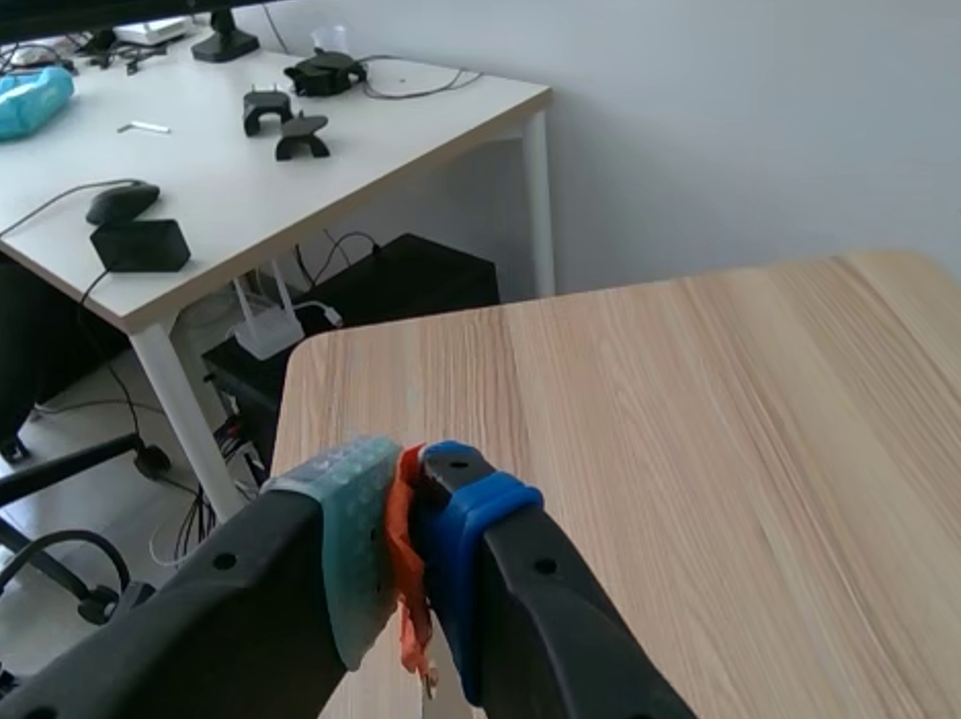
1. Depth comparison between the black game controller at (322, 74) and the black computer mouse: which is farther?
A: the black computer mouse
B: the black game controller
B
